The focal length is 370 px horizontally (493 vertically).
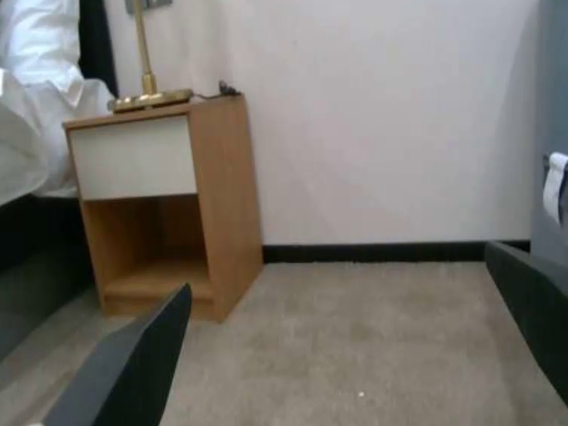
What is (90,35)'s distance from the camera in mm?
1245

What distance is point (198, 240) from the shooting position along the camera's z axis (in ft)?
4.264

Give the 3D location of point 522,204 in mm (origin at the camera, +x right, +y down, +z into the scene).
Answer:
(654, -17, 964)

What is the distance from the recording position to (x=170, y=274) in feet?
3.668

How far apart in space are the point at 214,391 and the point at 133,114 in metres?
0.532

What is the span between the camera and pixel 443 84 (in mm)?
971

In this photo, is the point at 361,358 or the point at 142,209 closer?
the point at 361,358

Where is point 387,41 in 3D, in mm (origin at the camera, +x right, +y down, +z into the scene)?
(286, -355, 1001)

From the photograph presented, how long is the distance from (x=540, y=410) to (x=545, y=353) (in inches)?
25.69

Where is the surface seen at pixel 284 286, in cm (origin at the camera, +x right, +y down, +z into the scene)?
(0.2, 16.2, 110.5)

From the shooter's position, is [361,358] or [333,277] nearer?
[361,358]

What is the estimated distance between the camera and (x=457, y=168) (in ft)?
3.292

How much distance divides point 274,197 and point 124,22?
0.661 meters

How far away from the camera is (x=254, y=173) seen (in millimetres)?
1200

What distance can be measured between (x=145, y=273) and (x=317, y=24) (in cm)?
75.4

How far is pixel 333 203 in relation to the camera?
3.764 feet

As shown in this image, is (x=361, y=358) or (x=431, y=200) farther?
(x=431, y=200)

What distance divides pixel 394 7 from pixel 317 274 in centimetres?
61.2

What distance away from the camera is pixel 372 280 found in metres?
1.048

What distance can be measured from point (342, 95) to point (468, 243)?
490 mm

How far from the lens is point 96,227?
1084 mm
